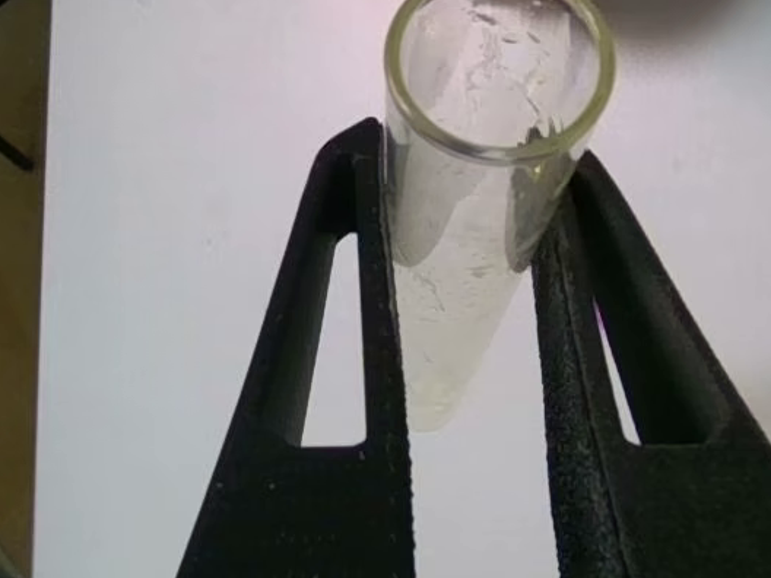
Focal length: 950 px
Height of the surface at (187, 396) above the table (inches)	0.0
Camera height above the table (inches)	12.1
